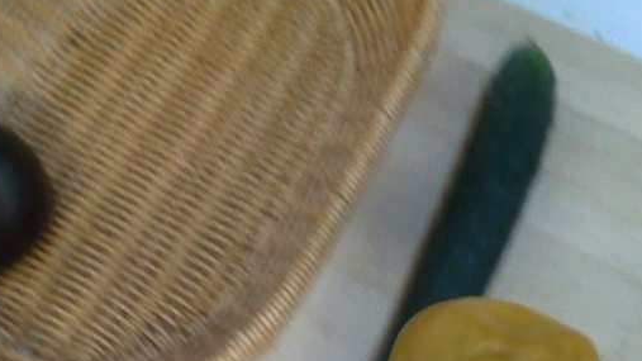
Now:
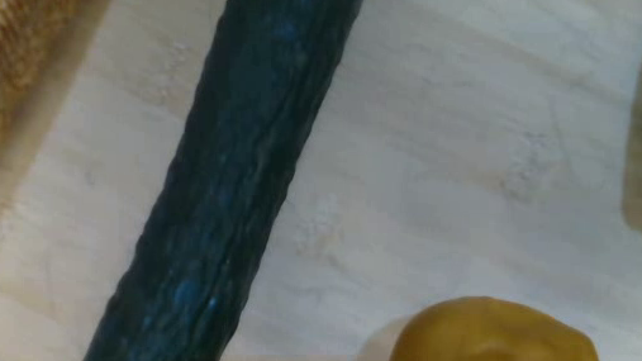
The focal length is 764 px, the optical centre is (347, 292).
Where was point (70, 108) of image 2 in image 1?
[317, 286]
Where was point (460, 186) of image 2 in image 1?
hidden
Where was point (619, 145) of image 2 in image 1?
out of view
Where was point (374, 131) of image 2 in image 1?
hidden
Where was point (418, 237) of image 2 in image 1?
out of view
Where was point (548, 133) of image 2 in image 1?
[635, 325]
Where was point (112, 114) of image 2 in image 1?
[345, 293]
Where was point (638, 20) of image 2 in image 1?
out of view
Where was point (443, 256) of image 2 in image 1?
out of view
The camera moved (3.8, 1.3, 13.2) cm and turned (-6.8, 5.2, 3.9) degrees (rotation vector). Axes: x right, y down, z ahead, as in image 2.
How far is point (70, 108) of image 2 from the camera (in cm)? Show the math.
In image 1: (317, 286)
Lens distortion: small
Corrected for the turn = (317, 286) rotated by (6.8, -5.2, -3.9) degrees = (243, 199)
Disparity in x = 243 - 70 = 173 px
Pixels from centre = 243 - 347 = -104 px
Depth = (focal length · move right - pixels from centre · move ahead) / disparity = (764 · 3.8 - (-104) · 13.2) / 173 = (2903.2 - (-1372.8)) / 173 = 4276 / 173 = 24.7 cm
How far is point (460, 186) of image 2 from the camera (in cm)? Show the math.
In image 1: hidden, so can't triangulate
Estimated depth ≈ 24.1 cm
